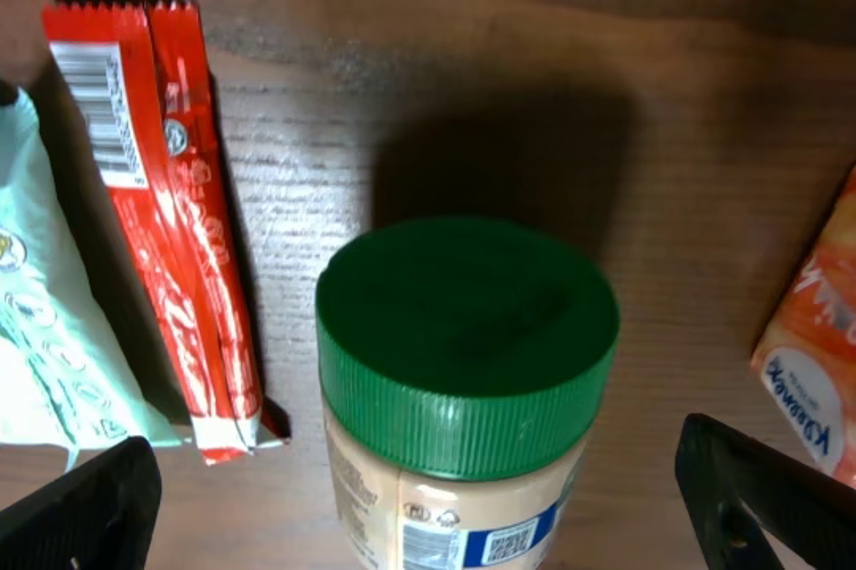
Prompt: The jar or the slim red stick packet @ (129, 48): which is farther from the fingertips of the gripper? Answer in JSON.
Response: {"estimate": "slim red stick packet"}

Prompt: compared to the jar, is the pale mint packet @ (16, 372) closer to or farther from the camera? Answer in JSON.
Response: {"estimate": "farther"}

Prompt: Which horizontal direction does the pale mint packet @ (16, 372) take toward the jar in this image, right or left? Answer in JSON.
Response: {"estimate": "right"}

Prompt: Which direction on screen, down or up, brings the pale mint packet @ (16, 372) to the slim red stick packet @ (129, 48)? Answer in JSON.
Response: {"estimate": "up"}

